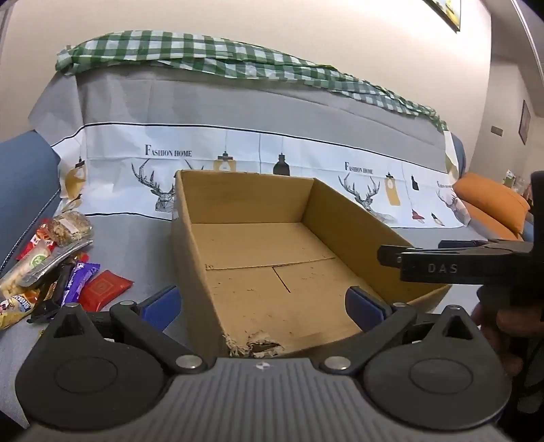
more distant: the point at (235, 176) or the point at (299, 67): the point at (299, 67)
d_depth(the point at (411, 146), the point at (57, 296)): 70.1 cm
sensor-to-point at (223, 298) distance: 31.0 cm
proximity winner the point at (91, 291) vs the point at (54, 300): the point at (54, 300)
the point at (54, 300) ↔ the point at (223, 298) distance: 22.2 cm
